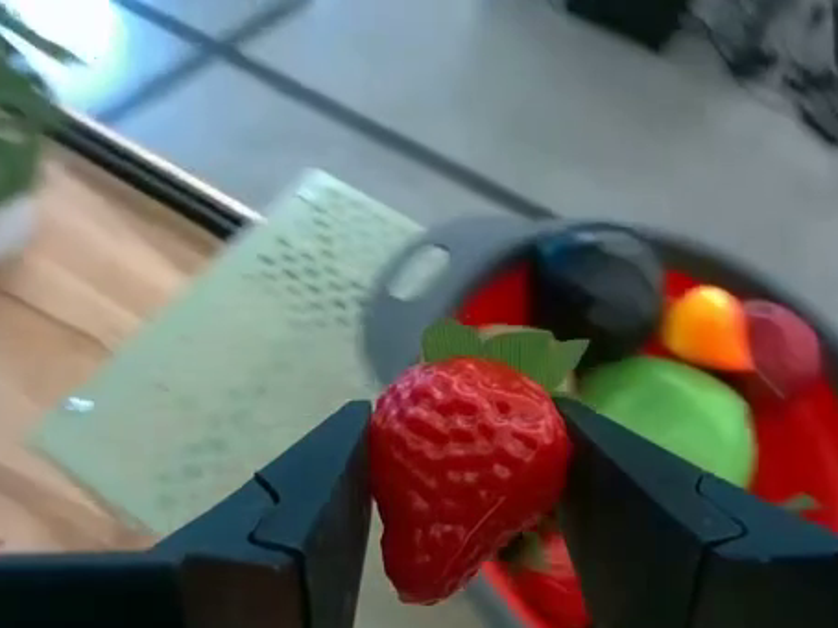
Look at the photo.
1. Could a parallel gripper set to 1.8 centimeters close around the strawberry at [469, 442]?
No.
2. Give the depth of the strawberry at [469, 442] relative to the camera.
I'd say 9.0 centimeters.
